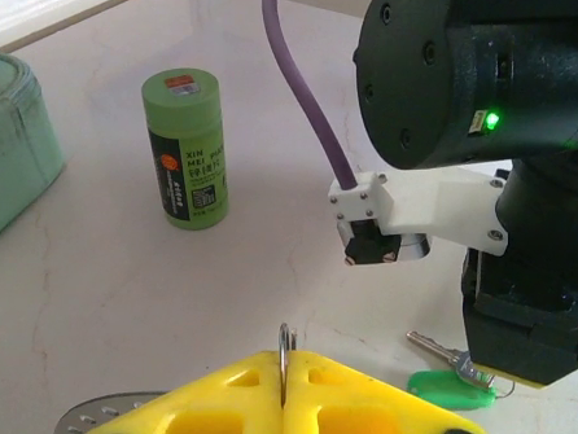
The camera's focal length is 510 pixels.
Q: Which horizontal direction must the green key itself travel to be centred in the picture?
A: Left
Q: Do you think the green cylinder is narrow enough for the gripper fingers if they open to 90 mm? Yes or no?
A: Yes
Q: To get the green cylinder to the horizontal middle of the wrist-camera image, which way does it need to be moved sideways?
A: Right
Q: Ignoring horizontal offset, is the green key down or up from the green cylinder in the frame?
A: Down
